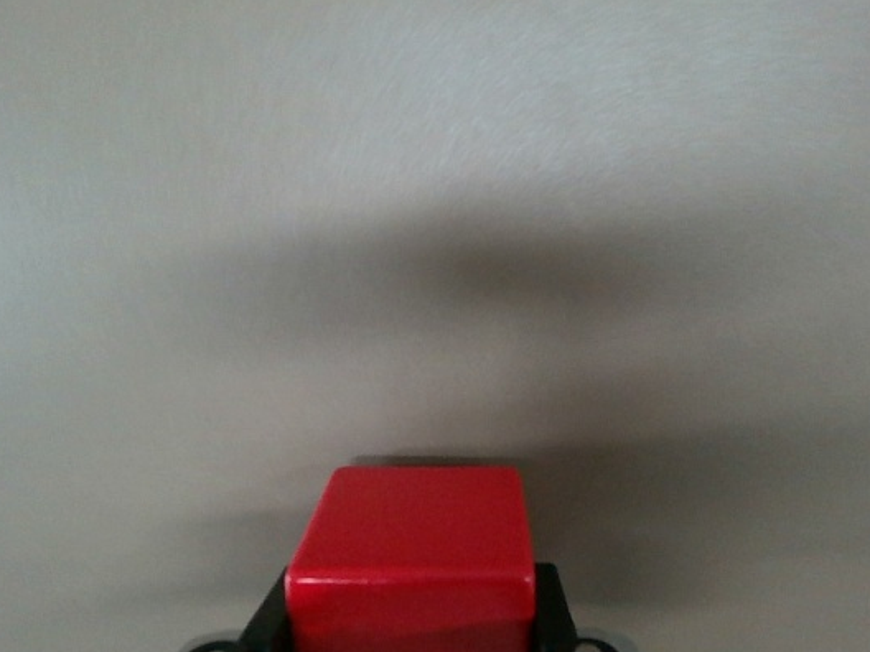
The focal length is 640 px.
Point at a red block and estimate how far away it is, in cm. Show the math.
Pixel: (411, 572)
Edges: (289, 605), (533, 605)
Apparent size = 533 - 289 = 244 px
Actual size ≈ 4.7 cm
Depth = focal length · actual size / apparent size = 640 · 4.7 / 244 = 12.3 cm
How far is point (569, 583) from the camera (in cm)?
18.3
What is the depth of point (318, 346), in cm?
17.0
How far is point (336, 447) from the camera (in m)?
0.177
